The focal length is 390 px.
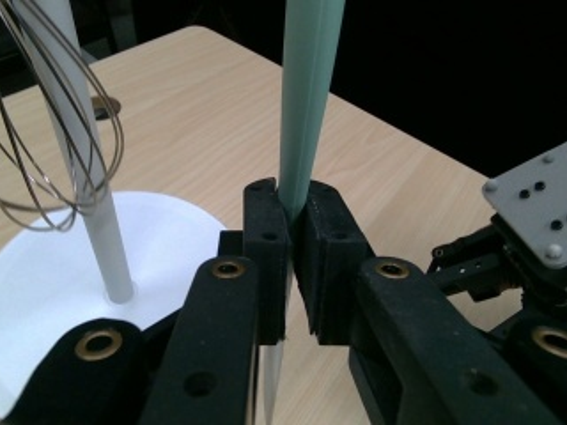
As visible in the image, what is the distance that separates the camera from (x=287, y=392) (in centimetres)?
27.9

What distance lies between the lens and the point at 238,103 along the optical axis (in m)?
0.49

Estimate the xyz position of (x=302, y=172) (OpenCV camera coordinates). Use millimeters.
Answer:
(4, -9, 89)

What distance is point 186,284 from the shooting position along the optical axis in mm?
307

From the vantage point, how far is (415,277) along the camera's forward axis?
0.246 feet

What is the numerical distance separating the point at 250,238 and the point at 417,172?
0.42 m

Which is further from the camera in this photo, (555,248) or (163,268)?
(163,268)

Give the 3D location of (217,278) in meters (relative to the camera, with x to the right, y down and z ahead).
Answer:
(-0.012, 0.012, 0.072)

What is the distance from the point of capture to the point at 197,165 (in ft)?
1.34

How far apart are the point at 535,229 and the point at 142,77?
1.558 feet

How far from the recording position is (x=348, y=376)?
29.4cm

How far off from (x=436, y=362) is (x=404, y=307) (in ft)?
0.04

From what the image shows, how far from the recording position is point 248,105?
19.39 inches

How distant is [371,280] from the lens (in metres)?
0.07

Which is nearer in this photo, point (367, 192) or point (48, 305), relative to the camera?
point (48, 305)

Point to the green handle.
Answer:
[305,107]

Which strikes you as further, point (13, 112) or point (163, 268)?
point (13, 112)

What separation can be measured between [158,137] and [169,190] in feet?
0.27
